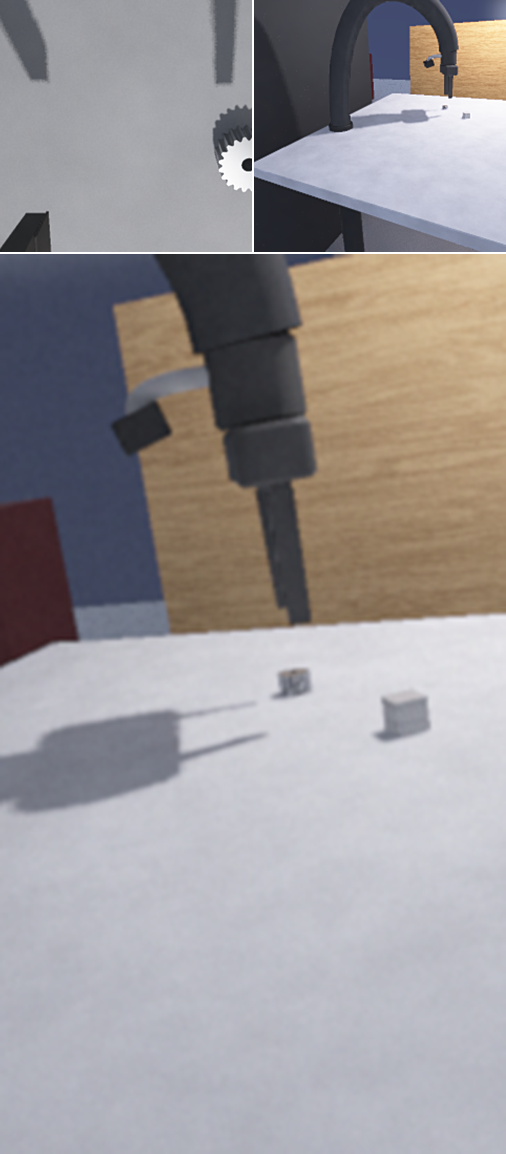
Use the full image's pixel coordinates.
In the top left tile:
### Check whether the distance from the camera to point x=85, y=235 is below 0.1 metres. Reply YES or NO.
NO

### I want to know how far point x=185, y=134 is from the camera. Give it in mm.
Close to 199 millimetres.

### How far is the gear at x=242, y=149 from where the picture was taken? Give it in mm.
Somewhere near 183 millimetres.

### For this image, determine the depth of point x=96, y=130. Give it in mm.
It's about 202 millimetres away.

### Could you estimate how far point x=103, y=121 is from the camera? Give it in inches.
I'd estimate 7.9 inches.

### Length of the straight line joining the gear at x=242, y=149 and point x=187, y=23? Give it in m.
About 0.057 metres, straight-line.

